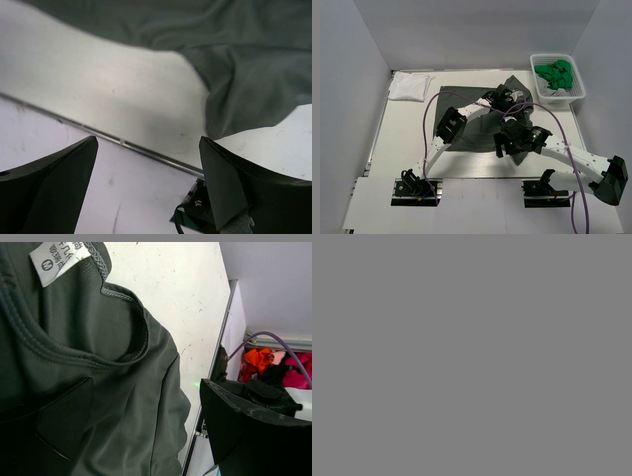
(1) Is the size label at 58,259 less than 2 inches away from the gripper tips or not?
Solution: Nope.
